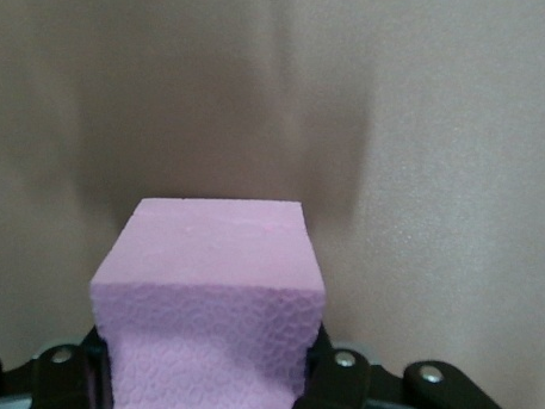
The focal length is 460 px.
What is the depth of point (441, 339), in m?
0.181
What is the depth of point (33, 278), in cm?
19.5
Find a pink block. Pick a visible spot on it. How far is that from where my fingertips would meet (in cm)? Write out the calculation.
Where the fingertips would meet: pixel (215, 331), depth ≈ 16.4 cm
Pink block: pixel (208, 291), depth ≈ 11.5 cm
Ahead = object depth − fingertip depth = 11.5 − 16.4 = -4.9 cm
Right of the fingertips ≈ 0.1 cm
Down from the fingertips ≈ -2.9 cm
Straight-line distance = √(ahead² + right² + down²) = √((-4.9)² + 0.1² + (-2.9)²) = 5.7 cm
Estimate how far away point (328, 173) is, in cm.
16.8
